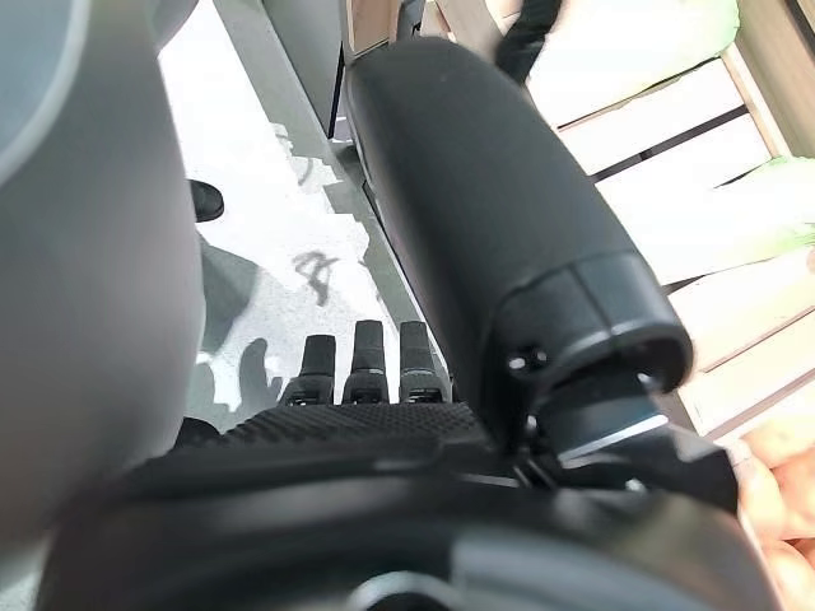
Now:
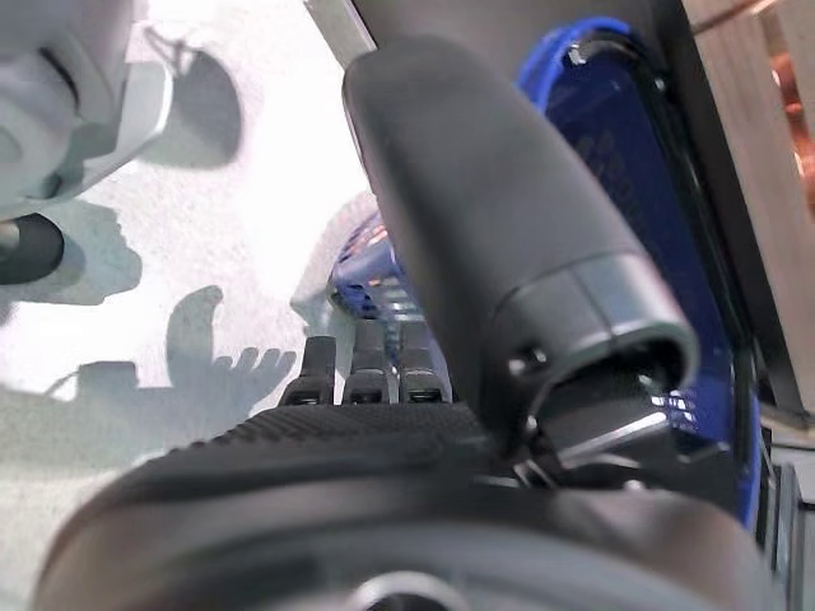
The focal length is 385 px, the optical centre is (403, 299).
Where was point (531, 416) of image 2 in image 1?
on the gripper
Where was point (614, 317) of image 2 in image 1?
on the gripper
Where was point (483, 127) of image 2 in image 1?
moved
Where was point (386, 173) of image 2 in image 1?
on the gripper
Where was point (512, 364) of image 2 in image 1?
on the gripper
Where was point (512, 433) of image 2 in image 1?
on the gripper
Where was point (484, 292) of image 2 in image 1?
on the gripper
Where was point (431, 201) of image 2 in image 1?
on the gripper
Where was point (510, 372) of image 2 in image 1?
on the gripper
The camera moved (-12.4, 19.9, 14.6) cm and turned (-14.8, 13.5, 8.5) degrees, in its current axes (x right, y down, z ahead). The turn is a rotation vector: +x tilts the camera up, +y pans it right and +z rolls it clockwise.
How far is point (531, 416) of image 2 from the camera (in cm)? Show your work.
Match in image 1: it moves with the camera, so can't triangulate
Depth by eye: about 6.0 cm
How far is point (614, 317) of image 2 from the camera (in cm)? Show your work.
Match in image 1: it moves with the camera, so can't triangulate
Depth by eye: about 5.3 cm
